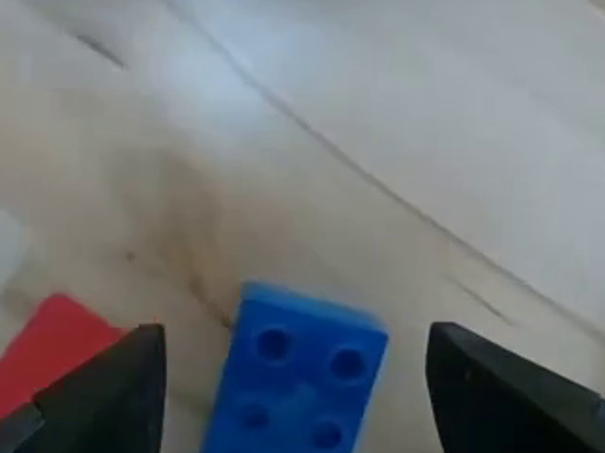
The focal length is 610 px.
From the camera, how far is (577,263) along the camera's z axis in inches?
6.08

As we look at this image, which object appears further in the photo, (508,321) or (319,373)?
(508,321)

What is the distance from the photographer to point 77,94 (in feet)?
0.46

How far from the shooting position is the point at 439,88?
148 mm

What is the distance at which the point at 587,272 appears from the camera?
0.15m

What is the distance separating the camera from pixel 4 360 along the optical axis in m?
0.14

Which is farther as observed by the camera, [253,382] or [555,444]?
[253,382]

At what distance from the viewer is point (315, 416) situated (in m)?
0.13

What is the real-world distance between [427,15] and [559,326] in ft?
0.27

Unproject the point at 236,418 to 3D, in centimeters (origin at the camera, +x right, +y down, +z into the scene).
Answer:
(-1.5, 4.2, 13.1)

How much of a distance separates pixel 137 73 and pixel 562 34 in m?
0.10

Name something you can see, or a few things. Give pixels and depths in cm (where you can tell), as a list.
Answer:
- red brick (32,379)
- blue brick (285,442): 13.1 cm

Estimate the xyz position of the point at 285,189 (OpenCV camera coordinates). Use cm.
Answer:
(-0.4, -0.9, 14.7)

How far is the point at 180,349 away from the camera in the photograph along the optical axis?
148mm

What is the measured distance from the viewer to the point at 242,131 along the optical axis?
14.5cm

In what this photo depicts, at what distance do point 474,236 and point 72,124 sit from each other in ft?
0.33

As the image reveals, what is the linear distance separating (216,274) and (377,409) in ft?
0.17

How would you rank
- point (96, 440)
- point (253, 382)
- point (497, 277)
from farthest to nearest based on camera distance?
1. point (497, 277)
2. point (253, 382)
3. point (96, 440)
